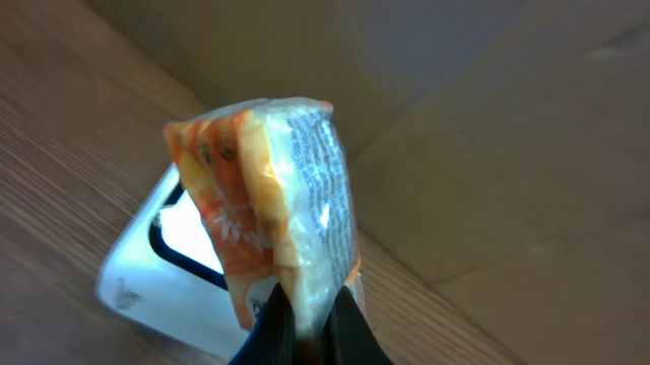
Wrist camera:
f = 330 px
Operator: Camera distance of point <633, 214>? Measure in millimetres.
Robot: About 196mm from the camera.
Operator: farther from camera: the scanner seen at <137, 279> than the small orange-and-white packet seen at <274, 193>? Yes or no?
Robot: yes
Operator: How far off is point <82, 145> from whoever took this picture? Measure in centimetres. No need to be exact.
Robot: I'd estimate 23cm.
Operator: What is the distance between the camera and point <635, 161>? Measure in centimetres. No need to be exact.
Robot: It's 18cm away.
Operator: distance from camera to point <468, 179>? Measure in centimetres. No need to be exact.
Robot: Close to 24cm.
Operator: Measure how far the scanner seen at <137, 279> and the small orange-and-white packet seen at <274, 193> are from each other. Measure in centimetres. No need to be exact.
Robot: roughly 13cm
